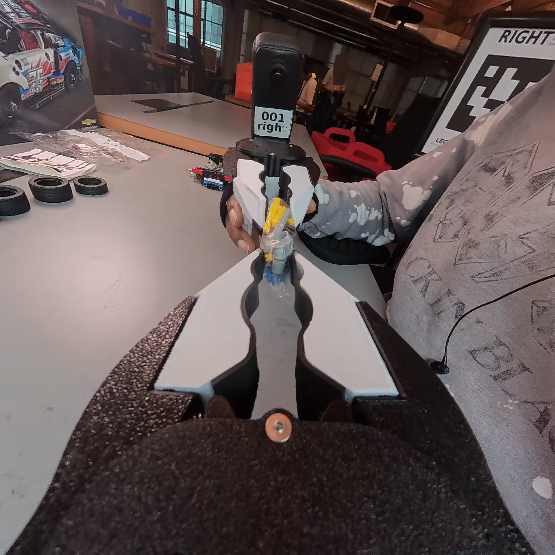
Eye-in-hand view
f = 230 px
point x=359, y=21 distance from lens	451 centimetres
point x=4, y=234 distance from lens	27 centimetres
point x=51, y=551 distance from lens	4 centimetres
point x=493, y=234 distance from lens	22 centimetres
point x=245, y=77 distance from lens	230 centimetres
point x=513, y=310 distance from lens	19 centimetres
